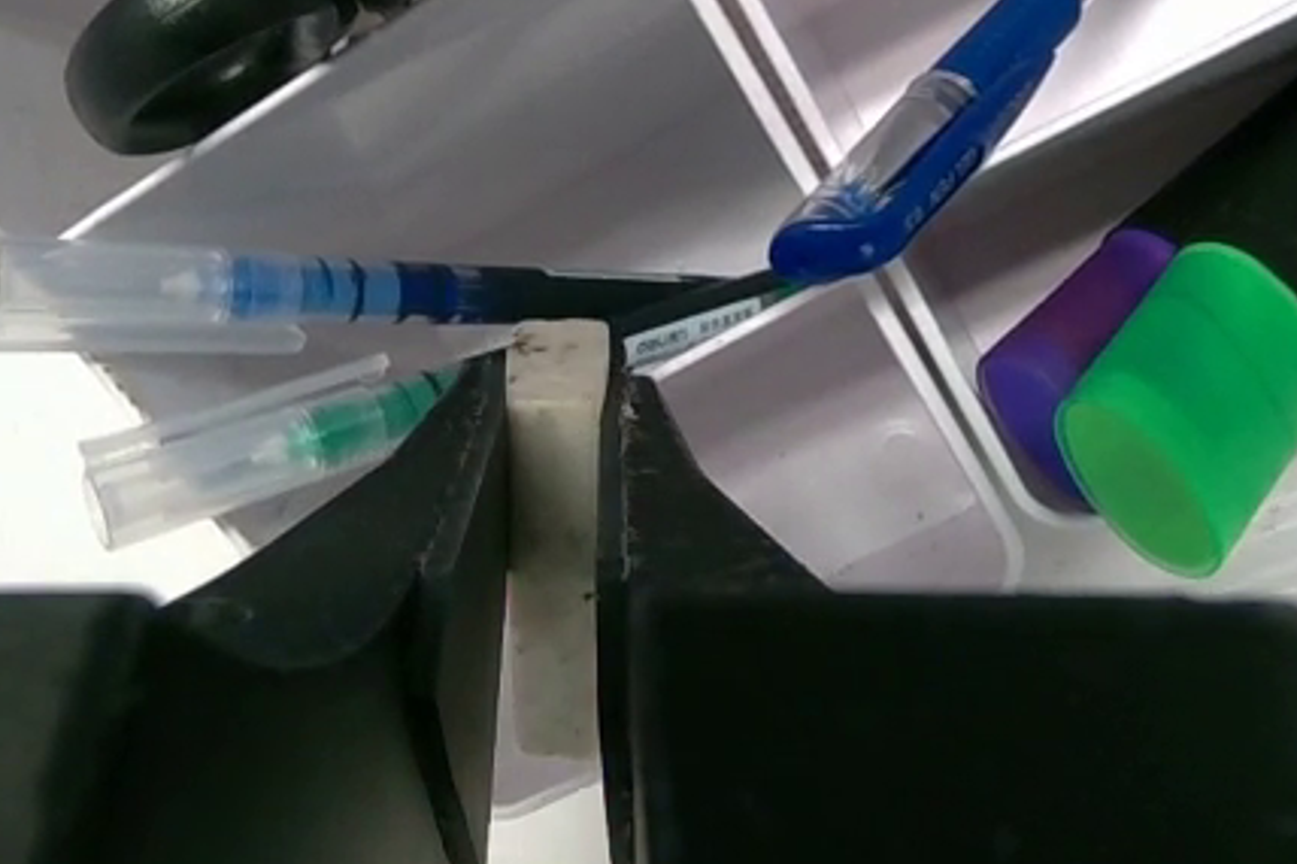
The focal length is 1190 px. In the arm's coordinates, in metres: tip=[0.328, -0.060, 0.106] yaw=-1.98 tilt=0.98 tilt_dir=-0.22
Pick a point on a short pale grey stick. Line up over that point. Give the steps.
Short pale grey stick: at (559, 525)
Spot straight below the gripper: (707, 379)
Gap right in the picture ~ 0.006 m (measured in the arm's xy plane; from this camera angle, the point appears left of the landing spot)
Gap up in the picture ~ -0.013 m
Picture right, in the arm's axes = (cos(yaw), sin(yaw)) = (cos(-1.98), sin(-1.98)) = (-0.398, -0.917)
Picture up, in the arm's axes = (-sin(yaw), cos(yaw)) = (0.917, -0.398)
Move = gap right * picture right + gap up * picture up = 0.006 * (-0.398, -0.917) + (-0.013) * (0.917, -0.398) = (-0.014, 0.000) m
Goal = tip + move = (0.328, -0.060) + (-0.014, 0.000) = (0.314, -0.060) m
Distance to move = sqrt((-0.014)**2 + 0.000**2) = 0.014 m
Lined up to begin with (within 0.02 m)? 0.014 < 0.02, so yes
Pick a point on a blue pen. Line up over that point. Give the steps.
Blue pen: at (1007, 62)
Spot straight below the gripper: (707, 379)
Gap right in the picture ~ 0.055 m
Gap up in the picture ~ 0.041 m
Picture right, in the arm's axes = (cos(yaw), sin(yaw)) = (cos(-1.98), sin(-1.98)) = (-0.398, -0.917)
Picture up, in the arm's axes = (-sin(yaw), cos(yaw)) = (0.917, -0.398)
Move = gap right * picture right + gap up * picture up = 0.055 * (-0.398, -0.917) + 0.041 * (0.917, -0.398) = (0.016, -0.067) m
Goal = tip + move = (0.328, -0.060) + (0.016, -0.067) = (0.344, -0.127) m
Distance to move = sqrt(0.016**2 + (-0.067)**2) = 0.069 m
Lined up to begin with (within 0.02 m)? 0.069 >= 0.02, so no
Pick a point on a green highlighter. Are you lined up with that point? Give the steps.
Green highlighter: at (1210, 407)
Spot straight below the gripper: (707, 379)
Gap right in the picture ~ 0.075 m
Gap up in the picture ~ 0.000 m
Picture right, in the arm's axes = (cos(yaw), sin(yaw)) = (cos(-1.98), sin(-1.98)) = (-0.398, -0.917)
Picture up, in the arm's axes = (-sin(yaw), cos(yaw)) = (0.917, -0.398)
Move = gap right * picture right + gap up * picture up = 0.075 * (-0.398, -0.917) + 0.000 * (0.917, -0.398) = (-0.030, -0.069) m
Goal = tip + move = (0.328, -0.060) + (-0.030, -0.069) = (0.298, -0.129) m
Distance to move = sqrt((-0.030)**2 + (-0.069)**2) = 0.075 m
Lined up (within 0.02 m)? 0.075 >= 0.02, so no
